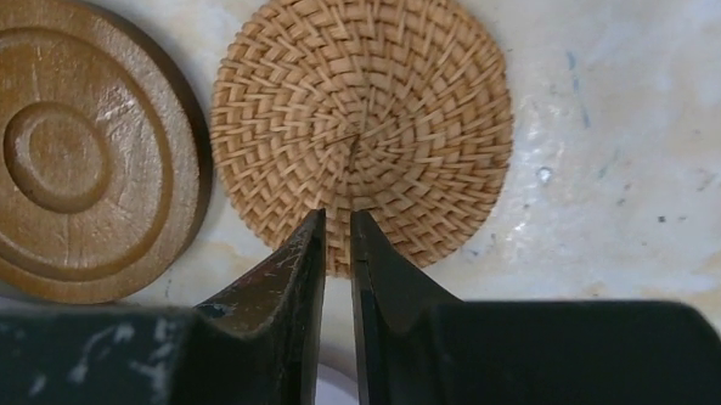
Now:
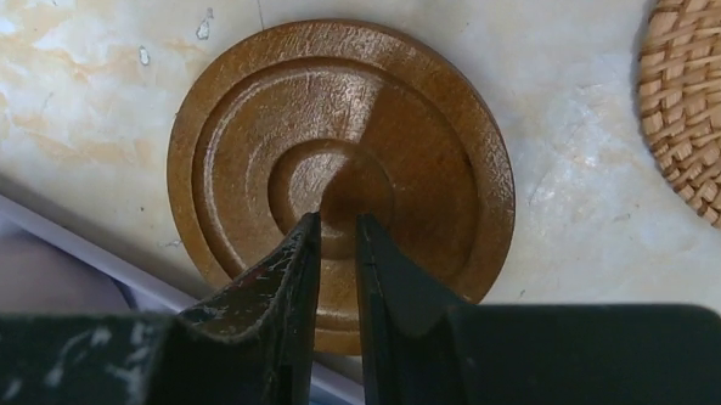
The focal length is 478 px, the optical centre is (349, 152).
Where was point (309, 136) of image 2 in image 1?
[20, 109]
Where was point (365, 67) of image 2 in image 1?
[32, 33]
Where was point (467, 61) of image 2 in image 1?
[122, 5]
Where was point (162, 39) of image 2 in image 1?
out of view
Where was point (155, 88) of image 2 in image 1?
out of view
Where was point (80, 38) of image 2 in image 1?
out of view
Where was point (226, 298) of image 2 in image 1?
on the gripper
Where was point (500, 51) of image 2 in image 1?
out of view
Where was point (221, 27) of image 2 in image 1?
out of view
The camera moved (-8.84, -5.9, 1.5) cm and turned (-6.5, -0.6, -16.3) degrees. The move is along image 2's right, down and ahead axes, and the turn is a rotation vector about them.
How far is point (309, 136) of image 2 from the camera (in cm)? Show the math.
Match in image 1: (20, 109)
Lens distortion: small
With the camera's turn undone = (20, 109) rotated by (6.5, 0.6, 16.3) degrees = (52, -38)
Parallax in x = 52 - 309 = -257 px
Pixels from centre = 52 - 349 = -297 px
Depth = (focal length * move right - pixels from centre * move ahead) / parallax = (478 * (-8.84) - (-297) * 1.5) / (-257) = (-4225.52 - (-445.5)) / (-257) = -3780.02 / (-257) = 14.7 cm
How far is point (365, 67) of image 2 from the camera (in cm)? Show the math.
Match in image 1: (32, 33)
Lens distortion: small
With the camera's turn undone = (32, 33) rotated by (6.5, 0.6, 16.3) degrees = (80, -113)
Parallax in x = 80 - 365 = -285 px
Pixels from centre = 80 - 349 = -269 px
Depth = (focal length * move right - pixels from centre * move ahead) / parallax = (478 * (-8.84) - (-269) * 1.5) / (-285) = (-4225.52 - (-403.5)) / (-285) = -3822.02 / (-285) = 13.4 cm
